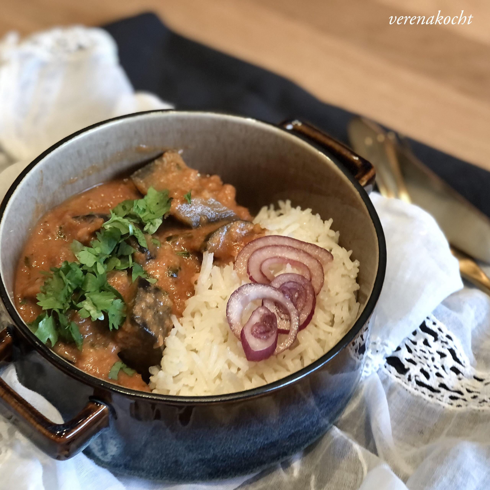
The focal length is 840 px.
How far away from the viewer does the sliced red onion at (278,240) sit? [mm]

I'd say 389 mm.

Give your best guess for how wide the white basmati rice is. [mm]

Somewhere near 65 mm.

gripper aperture needed for the chopped cilantro garnish at (94,269)? [mm]

It's about 35 mm across.

which is deeper the blue glazed pot exterior at (206,424) or the white basmati rice

The white basmati rice lies farther out.

Please give distance of the chopped cilantro garnish at (94,269) from the sliced red onion at (278,240). [mm]

Just about 85 mm.

